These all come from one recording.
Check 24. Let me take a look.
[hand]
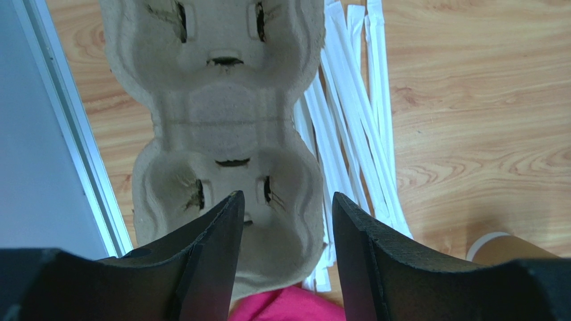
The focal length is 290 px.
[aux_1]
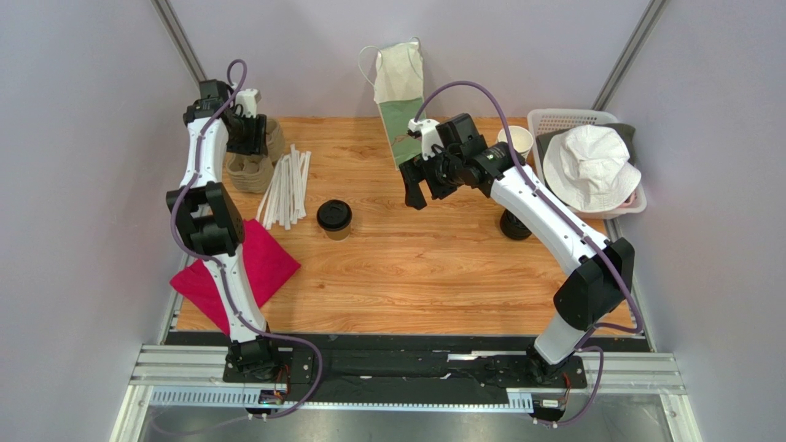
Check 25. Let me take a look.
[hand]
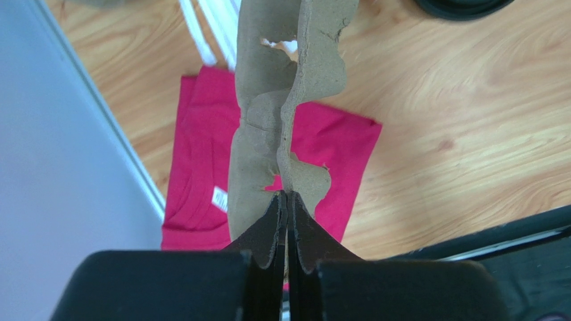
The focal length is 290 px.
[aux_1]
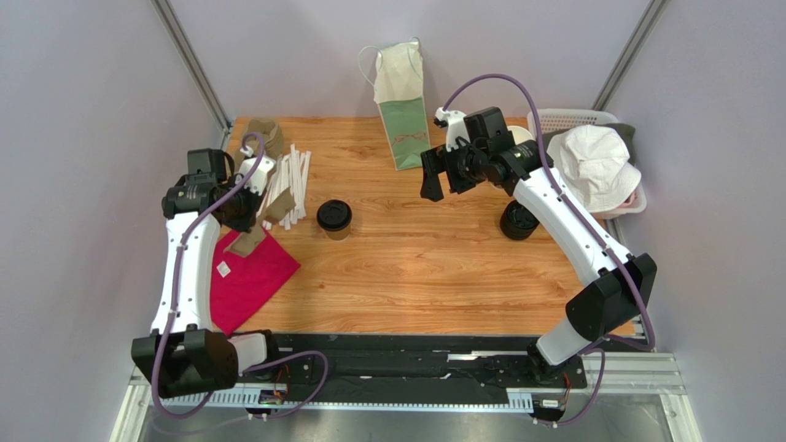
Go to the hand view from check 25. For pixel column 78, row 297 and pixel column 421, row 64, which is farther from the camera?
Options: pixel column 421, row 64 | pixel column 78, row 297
pixel column 421, row 64
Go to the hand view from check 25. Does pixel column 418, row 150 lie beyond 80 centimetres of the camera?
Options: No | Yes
No
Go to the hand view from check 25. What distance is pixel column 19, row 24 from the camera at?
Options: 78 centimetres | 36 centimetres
36 centimetres
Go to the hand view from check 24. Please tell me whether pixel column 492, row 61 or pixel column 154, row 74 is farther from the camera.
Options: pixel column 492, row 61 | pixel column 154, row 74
pixel column 492, row 61
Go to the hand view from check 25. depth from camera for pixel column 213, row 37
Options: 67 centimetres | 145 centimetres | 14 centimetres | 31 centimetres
31 centimetres
